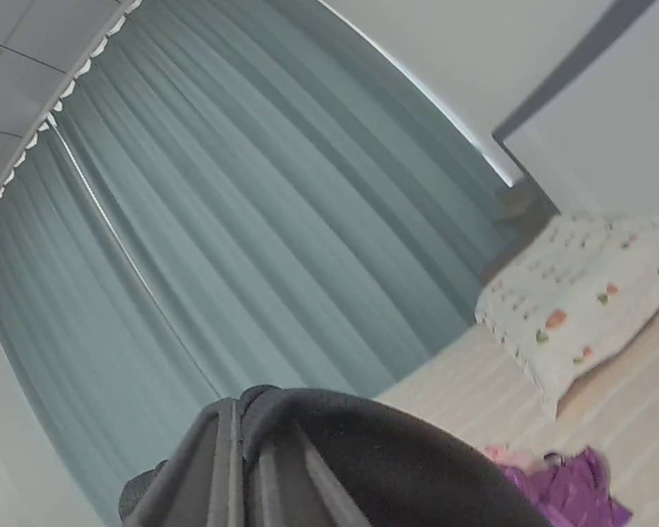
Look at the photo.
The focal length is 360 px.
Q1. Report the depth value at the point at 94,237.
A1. Roughly 185.7cm.

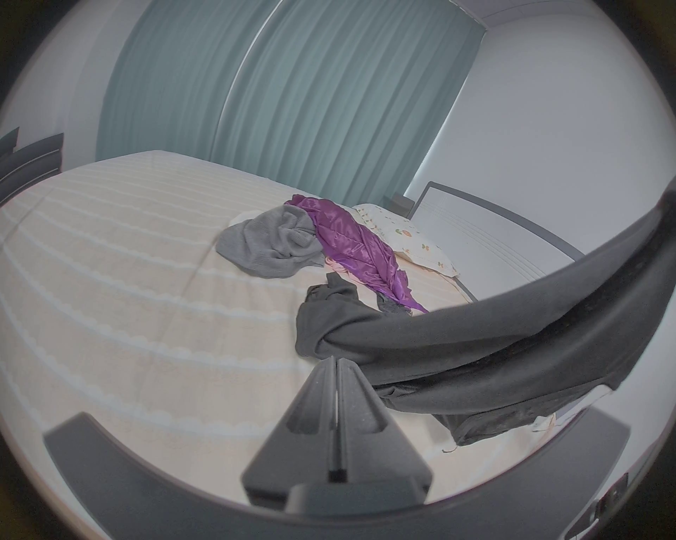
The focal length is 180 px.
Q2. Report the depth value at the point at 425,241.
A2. Roughly 82.1cm.

